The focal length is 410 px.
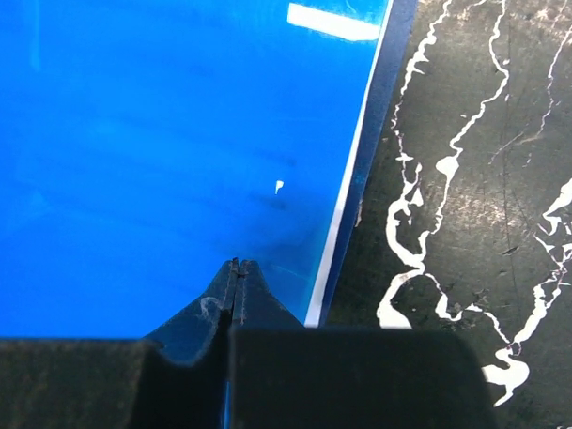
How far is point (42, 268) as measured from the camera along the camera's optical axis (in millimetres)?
189

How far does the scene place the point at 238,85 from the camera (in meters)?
0.148

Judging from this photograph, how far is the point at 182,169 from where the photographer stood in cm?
16.2

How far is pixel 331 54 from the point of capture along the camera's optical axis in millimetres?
138

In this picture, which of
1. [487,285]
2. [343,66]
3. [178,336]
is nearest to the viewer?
[178,336]

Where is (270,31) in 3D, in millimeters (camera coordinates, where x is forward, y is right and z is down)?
(140, -5, -62)

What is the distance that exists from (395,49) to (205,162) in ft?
0.261

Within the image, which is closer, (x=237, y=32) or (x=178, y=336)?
(x=178, y=336)

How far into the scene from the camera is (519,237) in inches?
5.93

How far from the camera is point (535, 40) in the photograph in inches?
5.10

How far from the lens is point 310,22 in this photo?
0.136m

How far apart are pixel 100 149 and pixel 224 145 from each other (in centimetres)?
5.5

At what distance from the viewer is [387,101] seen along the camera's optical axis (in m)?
0.144

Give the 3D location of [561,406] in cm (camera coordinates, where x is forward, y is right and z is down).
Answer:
(17.0, 11.2, 7.9)

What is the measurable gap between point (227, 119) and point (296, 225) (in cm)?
4.8

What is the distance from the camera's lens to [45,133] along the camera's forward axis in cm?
16.9

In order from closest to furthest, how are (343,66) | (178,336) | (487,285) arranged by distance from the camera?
1. (178,336)
2. (343,66)
3. (487,285)

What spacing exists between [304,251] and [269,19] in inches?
3.38

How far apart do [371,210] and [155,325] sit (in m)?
0.112

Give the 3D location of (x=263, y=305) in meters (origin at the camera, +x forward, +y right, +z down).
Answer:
(0.097, -0.005, 0.022)

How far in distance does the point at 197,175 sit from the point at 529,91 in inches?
4.67

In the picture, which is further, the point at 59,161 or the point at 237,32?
the point at 59,161

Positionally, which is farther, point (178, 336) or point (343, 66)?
point (343, 66)
